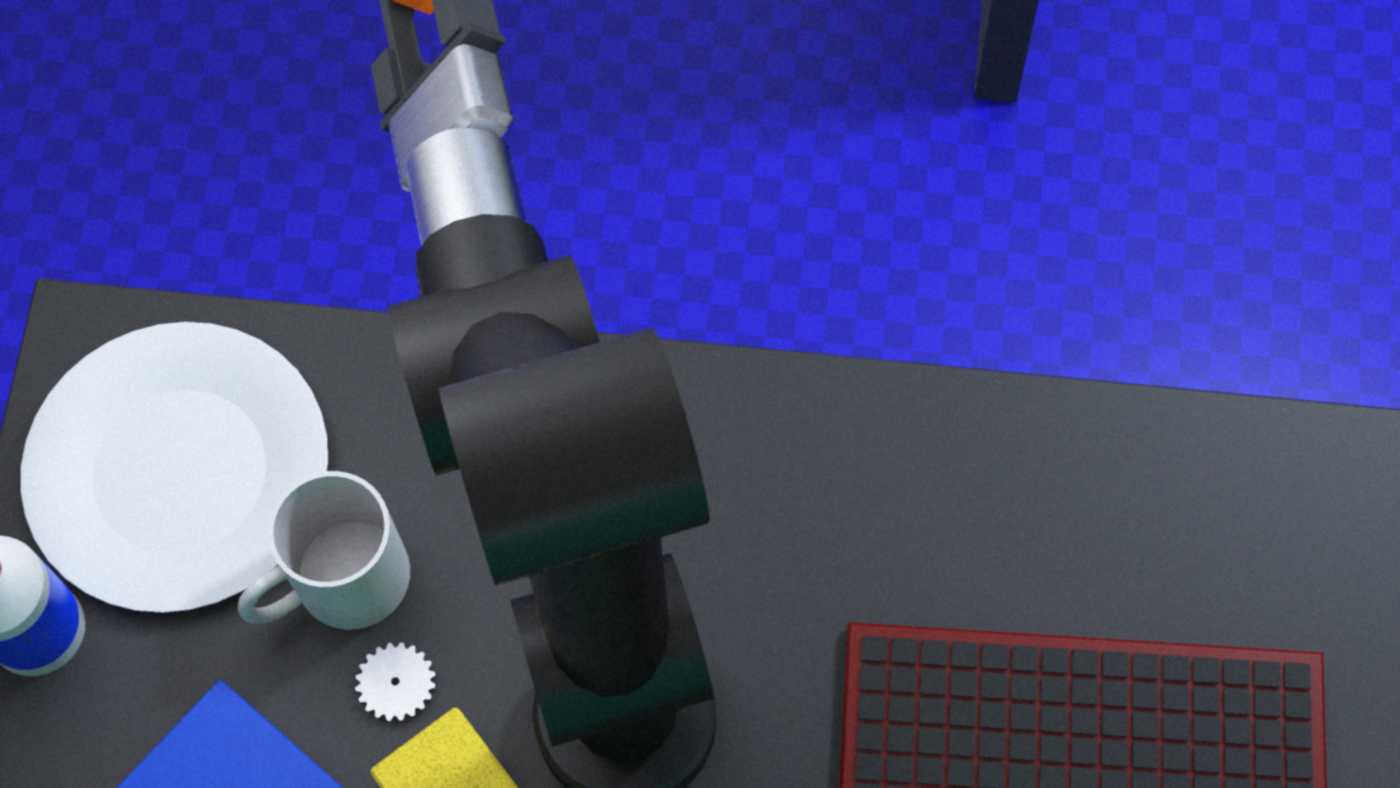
Distance of the plate at (169,464) from the lens?

~5.1 feet.

Is the spot at pixel (445,638) more distant from the camera than 3 feet?

Yes.

Of the keyboard at (1076,712) and the spot at pixel (590,299), which is a longer way from the camera?

The spot at pixel (590,299).

